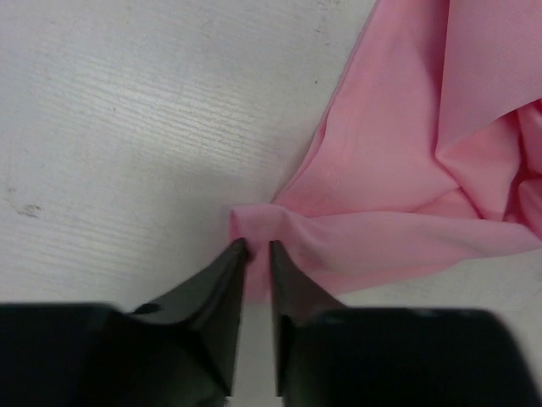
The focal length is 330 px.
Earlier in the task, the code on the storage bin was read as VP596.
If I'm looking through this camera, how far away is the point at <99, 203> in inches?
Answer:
6 in.
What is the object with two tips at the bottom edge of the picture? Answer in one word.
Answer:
Gripper
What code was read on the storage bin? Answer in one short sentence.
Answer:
The code on the storage bin was VP596.
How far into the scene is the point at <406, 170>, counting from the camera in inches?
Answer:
7 in.
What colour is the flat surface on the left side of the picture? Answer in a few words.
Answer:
White or light grey
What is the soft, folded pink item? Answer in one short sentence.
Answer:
It is a piece of pink fabric.
